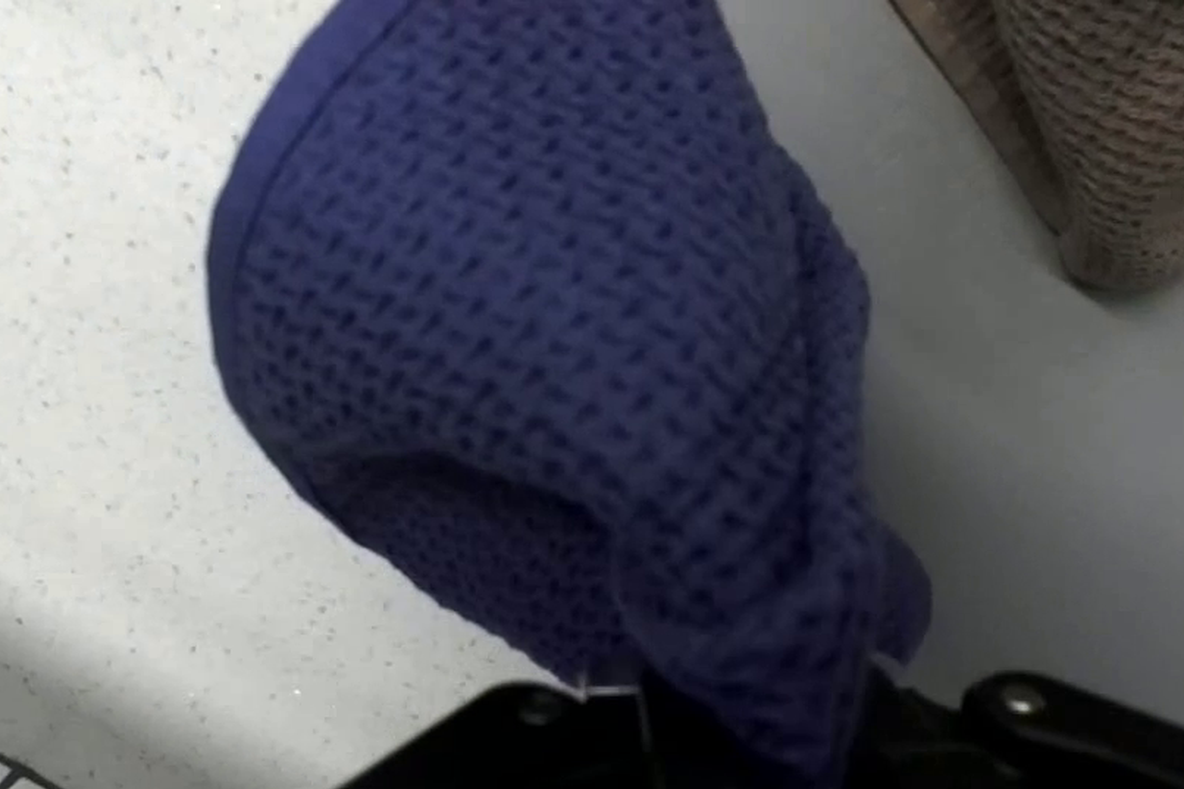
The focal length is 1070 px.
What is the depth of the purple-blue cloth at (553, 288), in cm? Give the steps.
Physical size ≈ 7.9 cm
Endpoints: (263, 106), (864, 483)
Size in pixels = √((864 - 263)² + (483 - 106)²) = 709 px
Distance = focal length × physical size / size in pixels = 1070 × 7.9 / 709 = 11.9 cm
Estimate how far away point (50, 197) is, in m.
0.344
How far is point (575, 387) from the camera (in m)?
0.109
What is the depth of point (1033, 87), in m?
0.241
